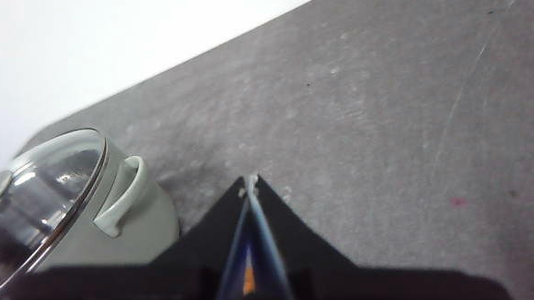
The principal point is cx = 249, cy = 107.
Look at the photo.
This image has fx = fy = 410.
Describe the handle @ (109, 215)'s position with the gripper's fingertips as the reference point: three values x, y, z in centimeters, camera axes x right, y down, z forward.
-11.2, 6.1, 19.8
